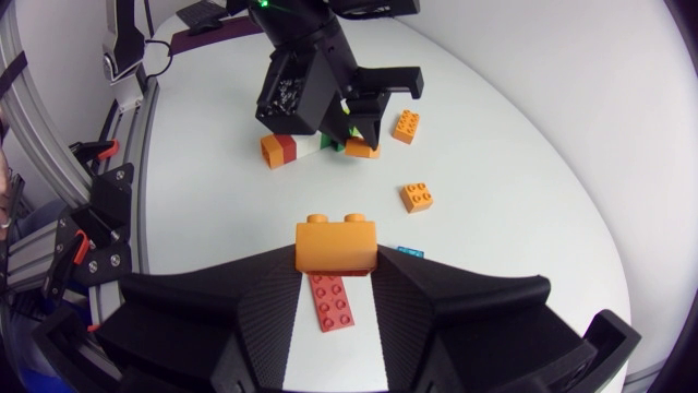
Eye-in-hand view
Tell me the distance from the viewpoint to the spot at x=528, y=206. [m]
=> 0.343
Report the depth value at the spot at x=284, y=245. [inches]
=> 10.3
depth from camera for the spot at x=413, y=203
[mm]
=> 293
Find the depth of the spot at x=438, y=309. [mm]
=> 39
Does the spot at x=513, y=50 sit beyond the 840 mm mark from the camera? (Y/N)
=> N.
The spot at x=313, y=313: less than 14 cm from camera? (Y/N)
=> N.
